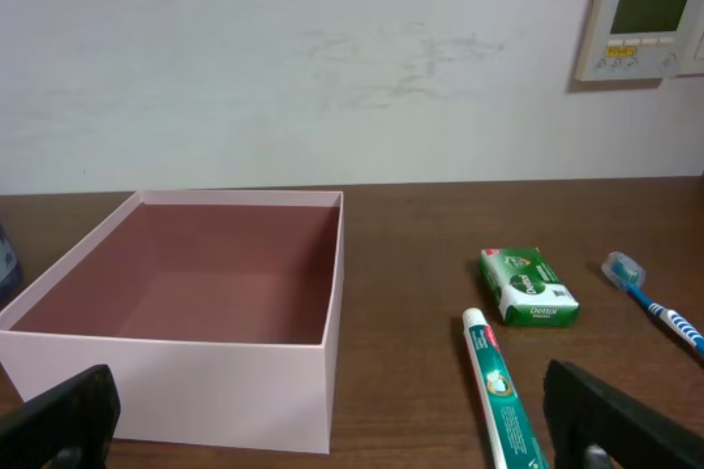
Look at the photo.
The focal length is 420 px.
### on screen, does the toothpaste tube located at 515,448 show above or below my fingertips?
below

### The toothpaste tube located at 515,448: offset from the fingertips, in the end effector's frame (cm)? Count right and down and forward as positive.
11.3, 14.3, 9.8

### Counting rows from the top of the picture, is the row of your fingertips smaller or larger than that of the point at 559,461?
smaller

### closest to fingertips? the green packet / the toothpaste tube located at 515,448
toothpaste tube

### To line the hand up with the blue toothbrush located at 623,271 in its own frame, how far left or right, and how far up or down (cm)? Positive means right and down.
28.1, 12.3

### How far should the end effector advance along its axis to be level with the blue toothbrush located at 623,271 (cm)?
27.0

